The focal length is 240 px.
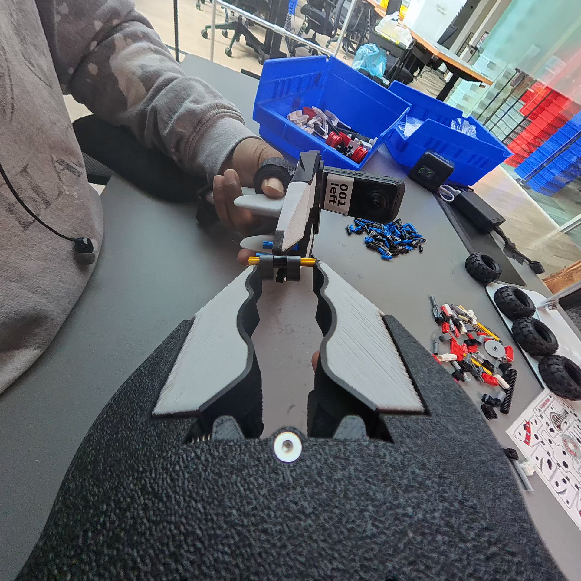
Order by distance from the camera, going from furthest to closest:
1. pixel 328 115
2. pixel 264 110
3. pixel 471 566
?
1. pixel 328 115
2. pixel 264 110
3. pixel 471 566

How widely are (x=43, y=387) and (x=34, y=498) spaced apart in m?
0.06

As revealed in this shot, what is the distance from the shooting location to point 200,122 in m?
0.27

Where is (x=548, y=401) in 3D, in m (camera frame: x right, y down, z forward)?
(0.324, 0.139, 0.306)

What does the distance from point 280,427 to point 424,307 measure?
252 mm

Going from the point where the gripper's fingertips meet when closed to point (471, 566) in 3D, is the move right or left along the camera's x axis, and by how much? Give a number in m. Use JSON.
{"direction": "right", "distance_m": 0.028}

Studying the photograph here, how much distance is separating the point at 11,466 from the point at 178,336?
0.16 m

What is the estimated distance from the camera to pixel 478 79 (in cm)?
248.6

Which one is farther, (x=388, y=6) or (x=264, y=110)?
(x=388, y=6)

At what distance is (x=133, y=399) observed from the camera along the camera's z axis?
65mm

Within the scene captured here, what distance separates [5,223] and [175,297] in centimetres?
11.4

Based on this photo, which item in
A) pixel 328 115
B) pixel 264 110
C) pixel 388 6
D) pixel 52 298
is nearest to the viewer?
pixel 52 298

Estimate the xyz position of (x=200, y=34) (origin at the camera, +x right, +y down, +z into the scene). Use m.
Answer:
(-0.943, -2.693, 2.563)

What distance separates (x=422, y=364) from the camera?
2.96 inches

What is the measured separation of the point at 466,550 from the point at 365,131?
28.37 inches

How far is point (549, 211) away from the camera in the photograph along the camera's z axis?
3.33 m

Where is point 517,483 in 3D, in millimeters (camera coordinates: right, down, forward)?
(220, 187, 236)

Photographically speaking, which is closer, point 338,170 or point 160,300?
point 160,300

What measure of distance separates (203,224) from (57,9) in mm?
222

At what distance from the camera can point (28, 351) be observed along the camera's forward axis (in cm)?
16.4

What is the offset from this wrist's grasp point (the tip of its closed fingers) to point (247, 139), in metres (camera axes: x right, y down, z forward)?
(-0.045, -0.145, 0.105)

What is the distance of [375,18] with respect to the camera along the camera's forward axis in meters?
3.81

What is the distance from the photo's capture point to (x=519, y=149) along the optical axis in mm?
3911

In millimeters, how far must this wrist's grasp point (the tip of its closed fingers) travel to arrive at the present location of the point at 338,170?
167

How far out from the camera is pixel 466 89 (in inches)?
177.49

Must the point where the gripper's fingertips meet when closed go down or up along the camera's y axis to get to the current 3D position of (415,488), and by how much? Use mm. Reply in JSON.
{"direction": "down", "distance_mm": 52}

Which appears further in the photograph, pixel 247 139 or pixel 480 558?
pixel 247 139
